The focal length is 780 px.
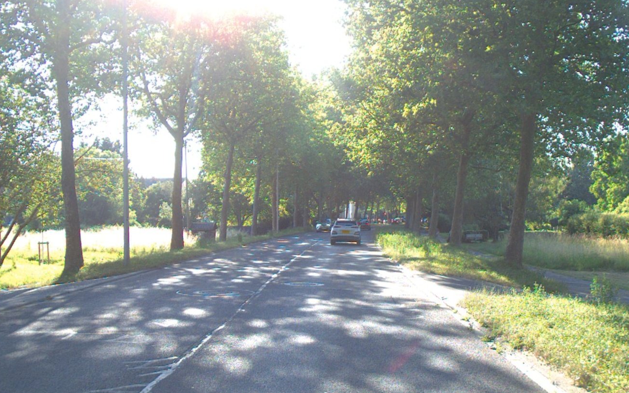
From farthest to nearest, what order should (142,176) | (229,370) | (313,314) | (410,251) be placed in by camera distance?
(142,176) → (410,251) → (313,314) → (229,370)

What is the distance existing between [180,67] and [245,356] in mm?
26861

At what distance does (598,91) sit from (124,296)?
56.0 ft

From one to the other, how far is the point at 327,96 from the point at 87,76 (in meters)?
13.8

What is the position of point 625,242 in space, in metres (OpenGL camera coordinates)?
(18.78, -2.63, -46.08)

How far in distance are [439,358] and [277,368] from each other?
1981 millimetres

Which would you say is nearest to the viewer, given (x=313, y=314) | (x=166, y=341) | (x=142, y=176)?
(x=166, y=341)

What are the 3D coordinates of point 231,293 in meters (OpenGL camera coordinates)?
(-1.71, -1.90, -16.06)

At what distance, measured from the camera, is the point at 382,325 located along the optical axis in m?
11.4

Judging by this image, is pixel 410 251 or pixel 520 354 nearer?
pixel 520 354

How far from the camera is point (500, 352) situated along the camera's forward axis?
9.11 meters

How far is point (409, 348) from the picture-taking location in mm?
9378

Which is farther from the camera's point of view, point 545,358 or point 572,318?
point 572,318

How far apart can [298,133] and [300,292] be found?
44307mm

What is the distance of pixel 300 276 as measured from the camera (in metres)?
20.8

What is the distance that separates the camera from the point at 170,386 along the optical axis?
7.06 metres

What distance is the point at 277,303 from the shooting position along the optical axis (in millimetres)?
14170

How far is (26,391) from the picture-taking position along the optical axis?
6.92 m

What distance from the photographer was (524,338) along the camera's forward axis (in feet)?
30.5

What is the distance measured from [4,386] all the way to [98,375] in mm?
842

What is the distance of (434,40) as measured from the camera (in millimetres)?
21155

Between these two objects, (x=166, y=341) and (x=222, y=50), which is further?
(x=222, y=50)

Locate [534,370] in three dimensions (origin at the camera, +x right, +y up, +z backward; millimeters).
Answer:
(2311, -1748, -8046)
